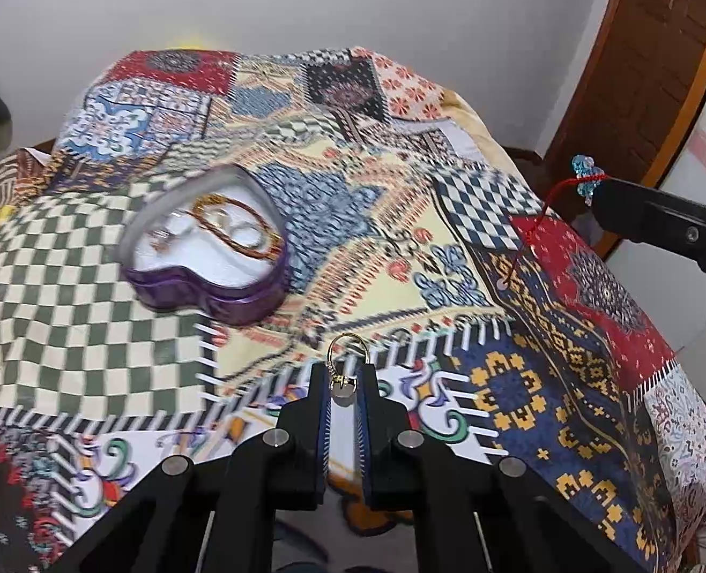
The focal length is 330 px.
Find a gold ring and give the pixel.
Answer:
[347, 349]

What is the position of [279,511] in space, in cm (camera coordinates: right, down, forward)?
(-2.5, 7.8, 9.3)

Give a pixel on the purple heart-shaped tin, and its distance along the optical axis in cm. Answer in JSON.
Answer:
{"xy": [208, 246], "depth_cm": 16.5}

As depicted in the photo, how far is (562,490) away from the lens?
99 mm

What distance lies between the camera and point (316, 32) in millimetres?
1047

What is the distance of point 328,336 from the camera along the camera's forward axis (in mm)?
147

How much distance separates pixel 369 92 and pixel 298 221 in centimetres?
47.4

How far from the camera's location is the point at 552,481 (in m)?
0.104

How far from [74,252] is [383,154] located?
0.867ft

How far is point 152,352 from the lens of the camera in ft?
0.501

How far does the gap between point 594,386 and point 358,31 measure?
1.477 metres

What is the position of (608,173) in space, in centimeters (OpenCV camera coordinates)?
(142.5, -63.2, 134.2)

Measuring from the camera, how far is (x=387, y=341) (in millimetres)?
150

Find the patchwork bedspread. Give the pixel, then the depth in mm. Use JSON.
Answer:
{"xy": [452, 236], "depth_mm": 217}

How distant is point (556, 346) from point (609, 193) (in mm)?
129

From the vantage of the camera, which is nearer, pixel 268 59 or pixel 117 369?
pixel 117 369

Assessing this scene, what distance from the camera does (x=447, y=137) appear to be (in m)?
0.518

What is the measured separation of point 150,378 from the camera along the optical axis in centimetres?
14.4

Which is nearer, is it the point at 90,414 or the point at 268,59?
the point at 90,414

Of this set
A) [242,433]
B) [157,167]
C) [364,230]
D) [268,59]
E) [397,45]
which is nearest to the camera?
[242,433]
